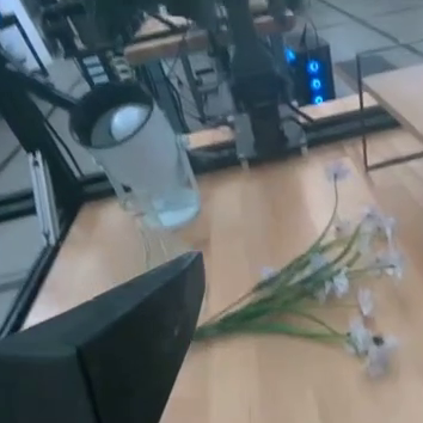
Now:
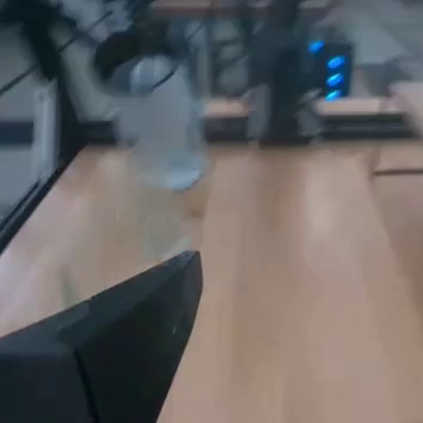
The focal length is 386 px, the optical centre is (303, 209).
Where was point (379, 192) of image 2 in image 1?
[376, 187]
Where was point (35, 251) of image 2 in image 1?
[55, 314]
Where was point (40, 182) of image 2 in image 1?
[48, 246]
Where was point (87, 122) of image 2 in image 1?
[85, 178]
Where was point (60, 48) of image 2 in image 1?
[47, 114]
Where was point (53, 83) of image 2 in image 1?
[38, 152]
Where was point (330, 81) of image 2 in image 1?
[314, 86]
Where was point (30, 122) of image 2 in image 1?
[27, 192]
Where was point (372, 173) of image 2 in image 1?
[366, 169]
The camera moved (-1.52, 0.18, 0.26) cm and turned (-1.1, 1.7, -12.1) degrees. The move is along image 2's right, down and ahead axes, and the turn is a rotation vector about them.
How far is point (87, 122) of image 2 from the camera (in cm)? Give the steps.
Same point in image 1: (85, 178)
Lens distortion: small
With the camera's turn undone = (85, 178) rotated by (1.1, -1.7, 12.1) degrees = (82, 123)
Disparity in x = 82 - 87 = -5 px, too small to triangulate
Estimated depth ≈ 65.1 cm
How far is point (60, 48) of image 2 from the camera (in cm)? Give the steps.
Same point in image 1: (47, 114)
Lens distortion: small
With the camera's turn undone = (47, 114) rotated by (1.1, -1.7, 12.1) degrees = (56, 50)
Disparity in x = 56 - 60 = -4 px, too small to triangulate
Estimated depth ≈ 56.0 cm
